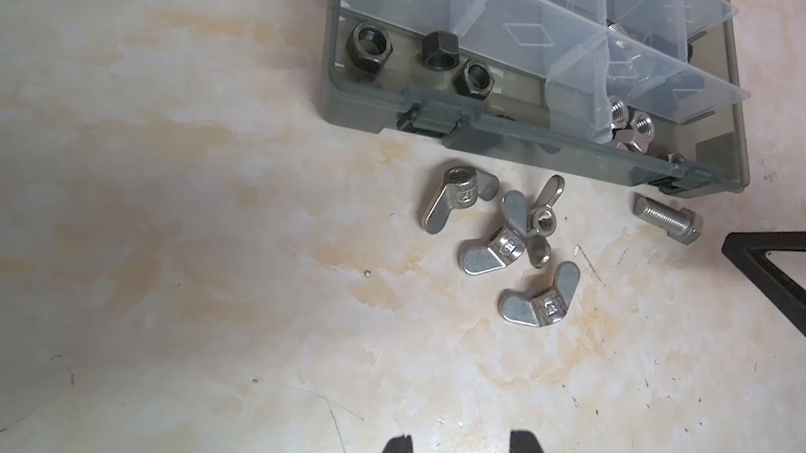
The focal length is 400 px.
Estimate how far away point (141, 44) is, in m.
0.174
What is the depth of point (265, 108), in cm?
19.4
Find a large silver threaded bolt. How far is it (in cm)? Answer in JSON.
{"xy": [682, 223], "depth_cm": 29.9}
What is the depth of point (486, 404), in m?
0.226
